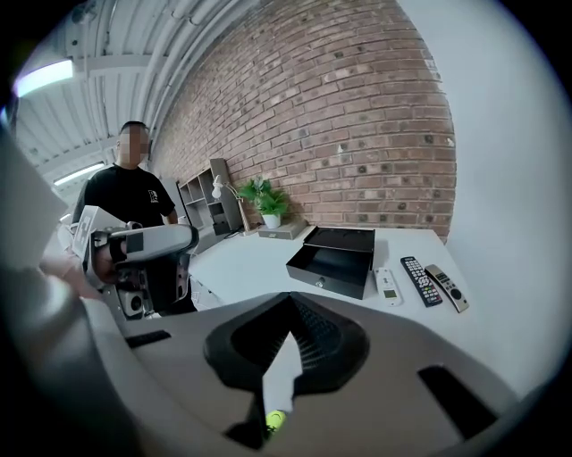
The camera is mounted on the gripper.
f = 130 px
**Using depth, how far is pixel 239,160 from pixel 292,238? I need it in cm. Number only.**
70.2

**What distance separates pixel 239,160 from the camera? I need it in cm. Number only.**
90.3

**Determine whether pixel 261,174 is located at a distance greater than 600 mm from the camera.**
yes

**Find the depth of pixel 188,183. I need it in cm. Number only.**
118.4

